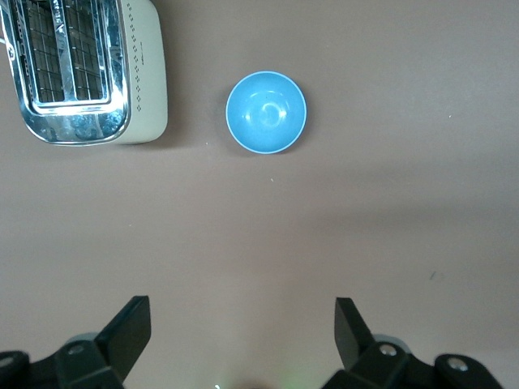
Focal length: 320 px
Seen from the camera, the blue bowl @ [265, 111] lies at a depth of 56.6 cm.
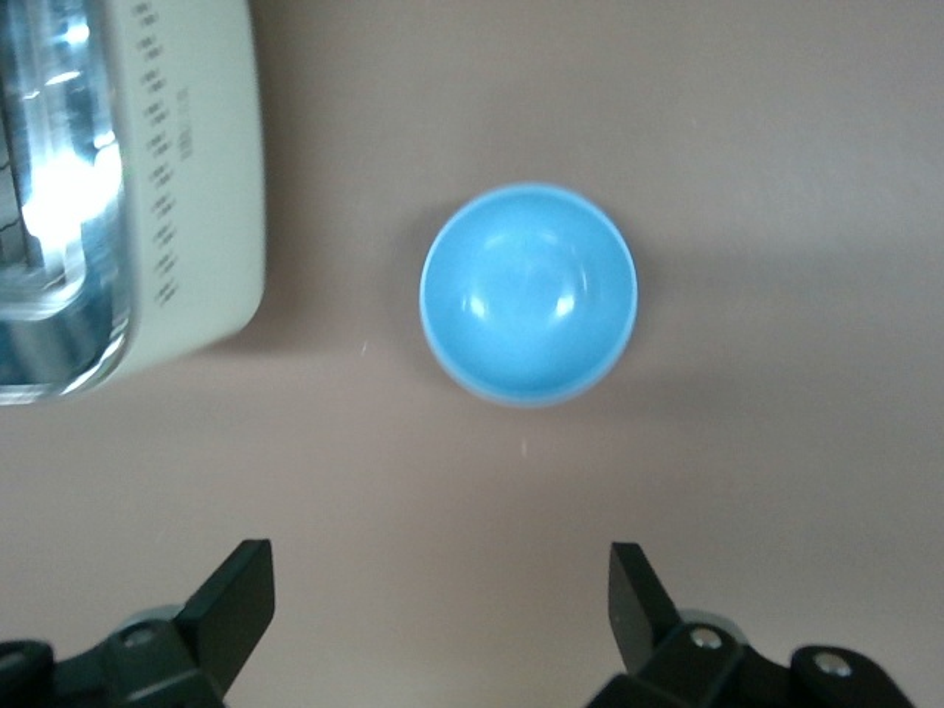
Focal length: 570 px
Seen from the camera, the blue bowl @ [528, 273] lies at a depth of 39.2 cm.
